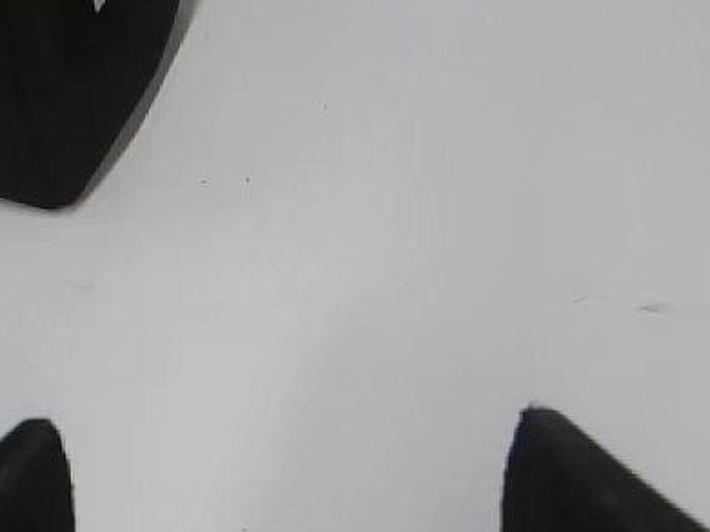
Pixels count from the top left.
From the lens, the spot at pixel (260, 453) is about 33.8 cm away.
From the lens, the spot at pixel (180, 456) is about 33.4 cm away.
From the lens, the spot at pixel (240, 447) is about 33.8 cm away.
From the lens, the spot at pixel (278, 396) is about 35.0 cm away.
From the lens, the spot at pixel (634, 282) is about 39.4 cm away.
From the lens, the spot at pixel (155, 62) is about 40.2 cm away.
